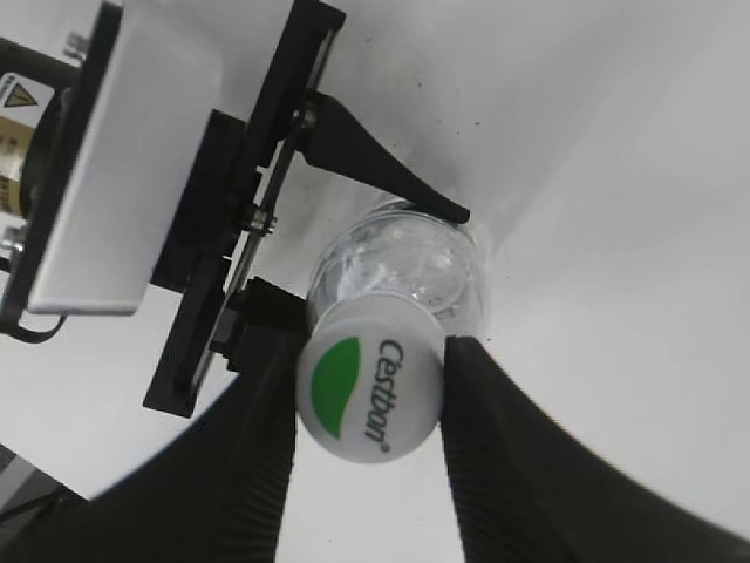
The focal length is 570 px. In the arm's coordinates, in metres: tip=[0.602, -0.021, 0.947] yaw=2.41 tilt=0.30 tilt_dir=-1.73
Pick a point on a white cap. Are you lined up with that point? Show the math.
White cap: at (369, 393)
Going straight down, the gripper lands at: (372, 380)
Gap right in the picture ≈ 0.001 m
Gap up in the picture ≈ 0.001 m
Picture right, in the arm's axes = (cos(yaw), sin(yaw)) = (cos(2.41), sin(2.41)) = (-0.744, 0.668)
Picture up, in the arm's axes = (-sin(yaw), cos(yaw)) = (-0.668, -0.744)
Move = gap right · picture right + gap up · picture up = 0.001 · (-0.744, 0.668) + 0.001 · (-0.668, -0.744) = (-0.001, 0.000) m
Goal = tip + move = (0.602, -0.021) + (-0.001, 0.000) = (0.601, -0.021) m
Length of the move = √((-0.001)² + 0.000²) = 0.001 m
Lined up (within 0.02 m)? 0.001 < 0.02, so yes
